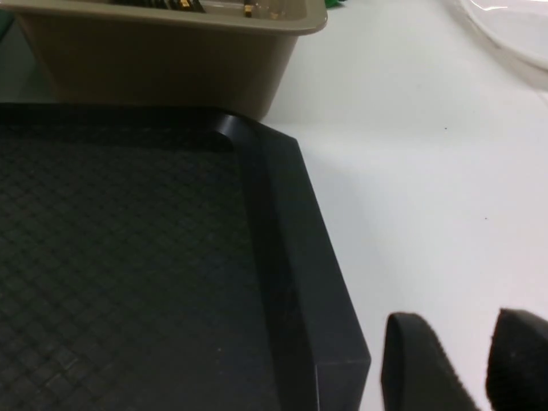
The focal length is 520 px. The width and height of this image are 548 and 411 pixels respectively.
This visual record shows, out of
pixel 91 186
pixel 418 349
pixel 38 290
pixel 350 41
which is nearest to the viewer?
pixel 418 349

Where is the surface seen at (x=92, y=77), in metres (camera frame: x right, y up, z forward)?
(-0.131, 0.092, 0.374)

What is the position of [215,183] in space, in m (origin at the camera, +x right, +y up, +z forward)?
(-0.039, 0.014, 0.341)

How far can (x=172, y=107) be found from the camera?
0.392 metres

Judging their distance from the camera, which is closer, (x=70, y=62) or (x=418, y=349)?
(x=418, y=349)

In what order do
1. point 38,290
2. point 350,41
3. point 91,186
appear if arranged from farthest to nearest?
point 350,41 → point 91,186 → point 38,290

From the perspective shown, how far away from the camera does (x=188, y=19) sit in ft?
1.079

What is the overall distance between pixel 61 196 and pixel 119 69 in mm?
107

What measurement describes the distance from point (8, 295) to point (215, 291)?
0.101 meters

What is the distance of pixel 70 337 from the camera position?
240 millimetres

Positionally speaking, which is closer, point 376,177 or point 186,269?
point 186,269

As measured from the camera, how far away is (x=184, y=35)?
34.1 cm

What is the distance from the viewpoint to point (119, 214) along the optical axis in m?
0.307

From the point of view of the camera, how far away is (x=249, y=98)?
39.6 centimetres

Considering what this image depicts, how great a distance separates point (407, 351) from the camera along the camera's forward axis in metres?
0.093

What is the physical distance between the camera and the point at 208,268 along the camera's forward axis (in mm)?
284

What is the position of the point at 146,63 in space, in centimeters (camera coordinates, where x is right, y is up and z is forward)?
(-8.8, 9.9, 36.3)

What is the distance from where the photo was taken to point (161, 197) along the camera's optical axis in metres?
0.324

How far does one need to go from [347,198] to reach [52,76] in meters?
0.227

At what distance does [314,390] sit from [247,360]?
43 mm

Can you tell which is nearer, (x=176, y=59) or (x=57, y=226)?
(x=57, y=226)

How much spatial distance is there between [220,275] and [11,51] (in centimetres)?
31.1
